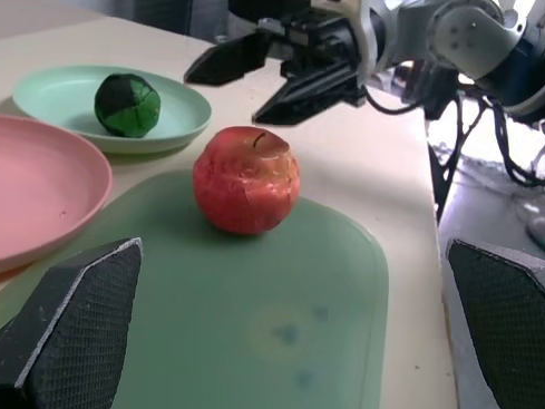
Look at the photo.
the apple breadth - 7.3 centimetres
